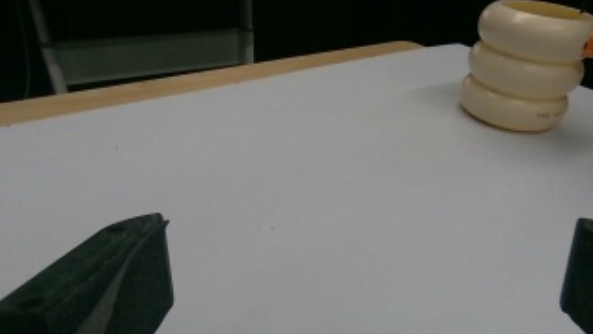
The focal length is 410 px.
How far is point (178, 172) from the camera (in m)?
0.284
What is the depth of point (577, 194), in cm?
30.8
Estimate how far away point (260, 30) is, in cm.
170.2
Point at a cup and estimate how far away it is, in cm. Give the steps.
Pixel: (539, 36)
Opposite edges: (473, 50), (580, 80)
Apparent size = sqrt((580 - 473)^2 + (80 - 50)^2) = 111 px
True size: about 9.7 cm
Distance = focal length * true size / apparent size = 410 * 9.7 / 111 = 35.8 cm
